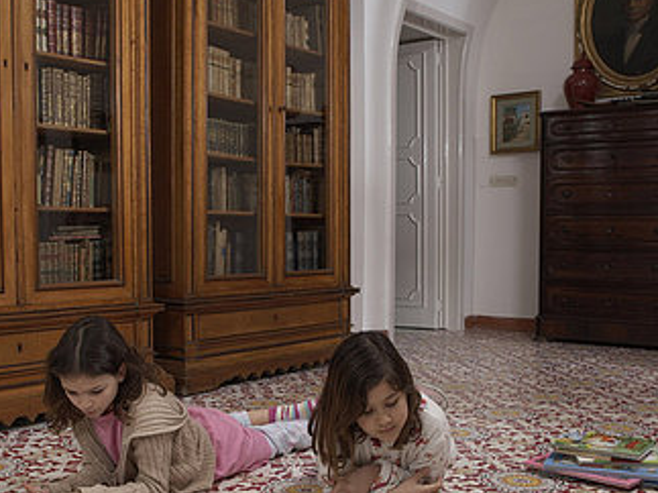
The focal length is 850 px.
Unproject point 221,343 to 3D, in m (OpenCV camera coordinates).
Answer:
(-0.54, 0.48, 4.18)

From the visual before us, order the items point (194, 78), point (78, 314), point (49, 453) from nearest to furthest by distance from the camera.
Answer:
point (49, 453)
point (78, 314)
point (194, 78)

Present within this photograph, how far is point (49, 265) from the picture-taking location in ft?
11.1

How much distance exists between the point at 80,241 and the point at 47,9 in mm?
955

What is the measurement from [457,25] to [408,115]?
0.86m

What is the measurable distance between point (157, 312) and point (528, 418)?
5.64ft

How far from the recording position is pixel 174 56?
4.05 m

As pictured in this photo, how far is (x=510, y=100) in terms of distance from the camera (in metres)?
7.03

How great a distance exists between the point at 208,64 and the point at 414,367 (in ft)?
6.99

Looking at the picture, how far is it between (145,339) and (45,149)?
0.95 meters

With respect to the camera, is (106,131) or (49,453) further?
(106,131)

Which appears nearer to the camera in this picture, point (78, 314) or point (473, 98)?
point (78, 314)

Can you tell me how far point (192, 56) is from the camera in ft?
13.3

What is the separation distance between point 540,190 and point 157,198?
3.29m

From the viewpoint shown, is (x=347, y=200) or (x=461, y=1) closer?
(x=347, y=200)

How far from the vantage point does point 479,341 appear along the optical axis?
20.9ft

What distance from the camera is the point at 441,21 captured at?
6643 millimetres

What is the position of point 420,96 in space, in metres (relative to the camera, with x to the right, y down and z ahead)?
(0.77, -1.26, 7.24)

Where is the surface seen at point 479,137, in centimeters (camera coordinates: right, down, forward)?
(126, -91, 722)

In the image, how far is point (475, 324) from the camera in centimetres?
727

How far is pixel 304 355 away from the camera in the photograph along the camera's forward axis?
185 inches

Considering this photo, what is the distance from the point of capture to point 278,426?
289 cm

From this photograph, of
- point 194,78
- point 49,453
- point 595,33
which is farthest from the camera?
point 595,33
